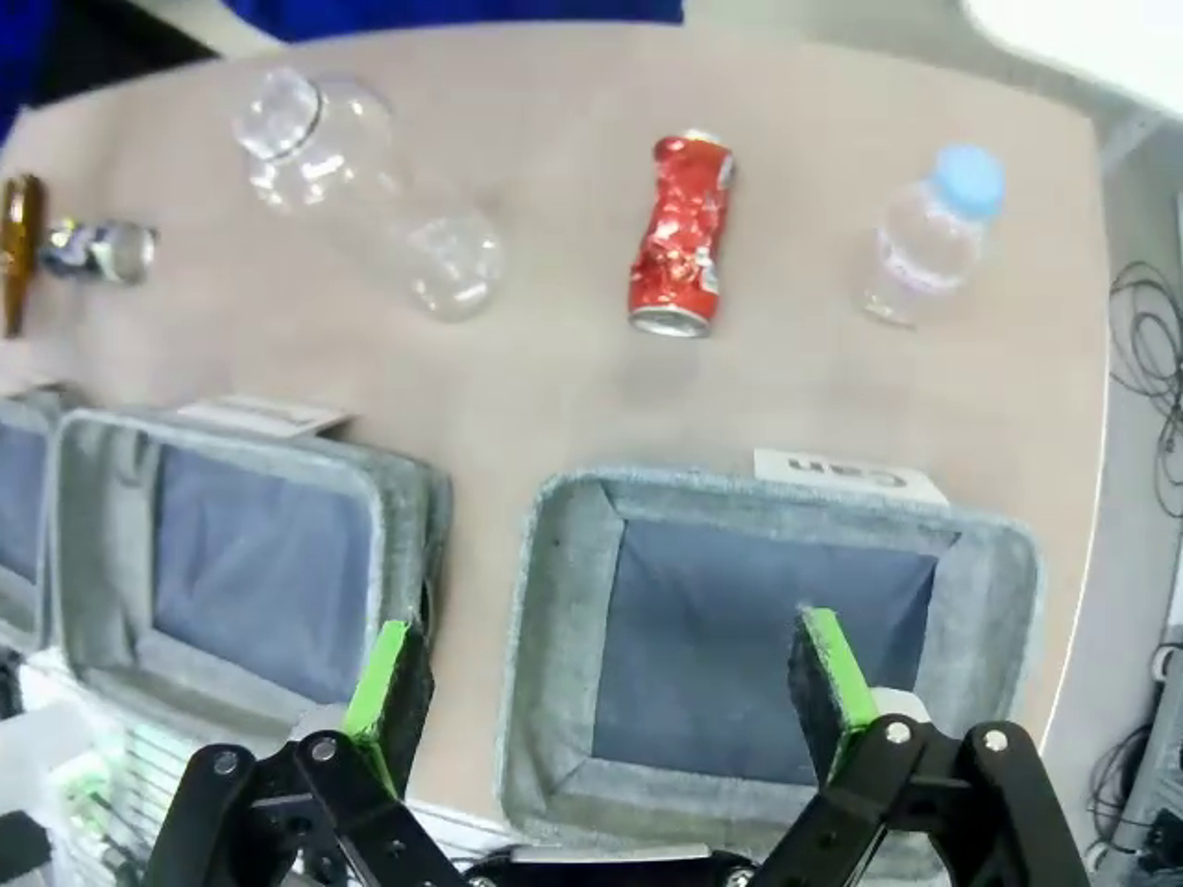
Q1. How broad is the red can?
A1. 4.6cm.

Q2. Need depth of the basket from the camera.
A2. 40.9cm.

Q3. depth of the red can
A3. 38.8cm.

